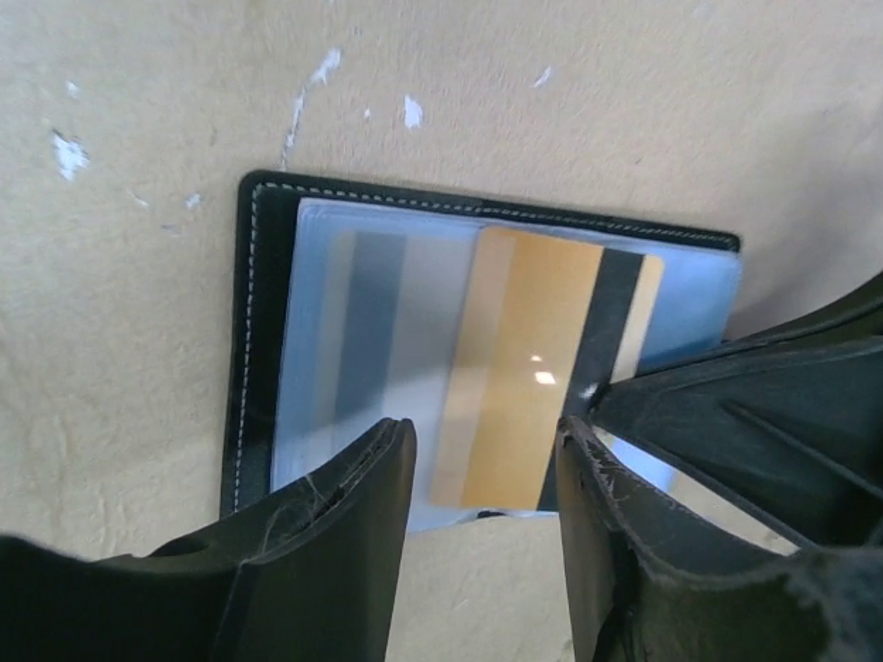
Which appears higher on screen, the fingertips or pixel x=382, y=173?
pixel x=382, y=173
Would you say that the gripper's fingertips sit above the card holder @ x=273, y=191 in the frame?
no
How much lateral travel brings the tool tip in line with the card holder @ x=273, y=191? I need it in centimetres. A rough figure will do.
left by 4
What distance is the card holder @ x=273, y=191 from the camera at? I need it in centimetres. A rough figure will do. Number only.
13
